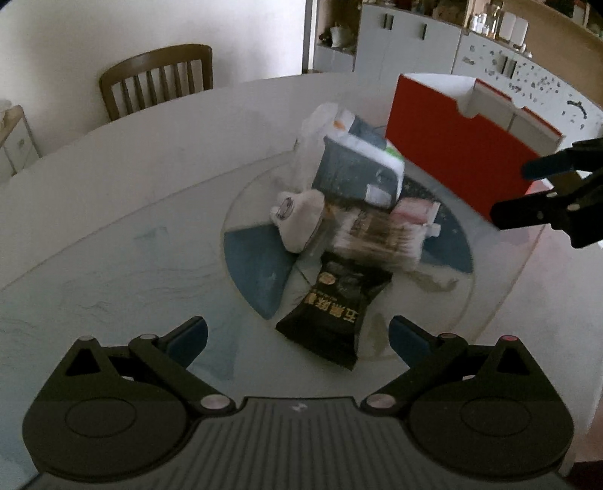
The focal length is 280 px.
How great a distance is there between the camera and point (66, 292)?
191mm

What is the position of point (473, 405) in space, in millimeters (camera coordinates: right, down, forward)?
(39, 35, 47)

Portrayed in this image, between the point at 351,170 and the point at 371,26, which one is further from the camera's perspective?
the point at 371,26

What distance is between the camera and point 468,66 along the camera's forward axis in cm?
139.9

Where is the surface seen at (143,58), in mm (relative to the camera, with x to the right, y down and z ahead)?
(-579, -709, 738)

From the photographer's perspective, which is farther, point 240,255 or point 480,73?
point 480,73

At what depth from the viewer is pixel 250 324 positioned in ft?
0.635

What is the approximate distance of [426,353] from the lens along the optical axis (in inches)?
3.73

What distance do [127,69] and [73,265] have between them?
37.20 inches

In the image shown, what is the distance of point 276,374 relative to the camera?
0.563ft

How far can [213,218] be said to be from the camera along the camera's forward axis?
10.10 inches

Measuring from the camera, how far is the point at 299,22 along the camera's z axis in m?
1.011

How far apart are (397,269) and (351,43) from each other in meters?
2.977

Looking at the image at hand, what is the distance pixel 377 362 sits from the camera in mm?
180

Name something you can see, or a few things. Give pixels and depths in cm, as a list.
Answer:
- black snack packet [331, 320]: 17.2 cm

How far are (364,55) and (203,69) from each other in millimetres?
1897

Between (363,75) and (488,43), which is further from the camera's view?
(488,43)

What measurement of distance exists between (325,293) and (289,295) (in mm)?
39
